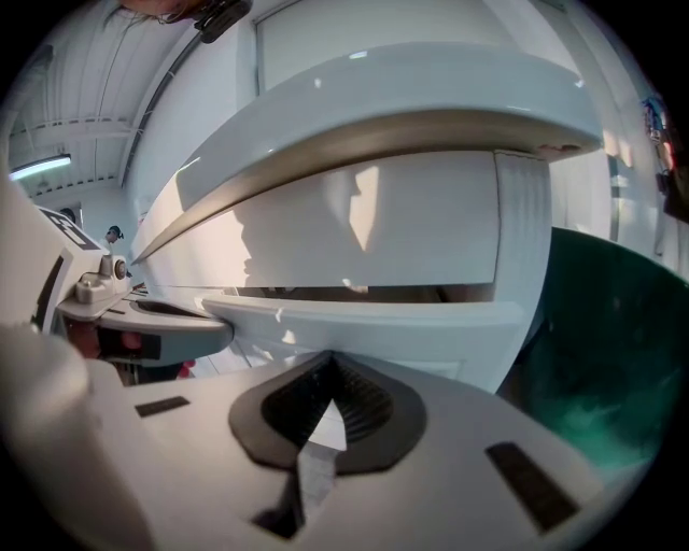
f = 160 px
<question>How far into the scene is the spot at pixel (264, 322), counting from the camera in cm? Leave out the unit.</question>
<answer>11.8</answer>
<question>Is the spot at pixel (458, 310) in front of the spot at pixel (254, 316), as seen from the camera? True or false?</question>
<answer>true</answer>
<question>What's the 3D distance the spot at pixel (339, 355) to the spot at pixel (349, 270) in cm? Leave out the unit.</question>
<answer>6.2</answer>
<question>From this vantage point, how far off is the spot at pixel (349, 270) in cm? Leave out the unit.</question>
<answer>12.5</answer>
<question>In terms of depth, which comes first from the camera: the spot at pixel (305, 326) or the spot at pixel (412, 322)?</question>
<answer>spot at pixel (412, 322)</answer>
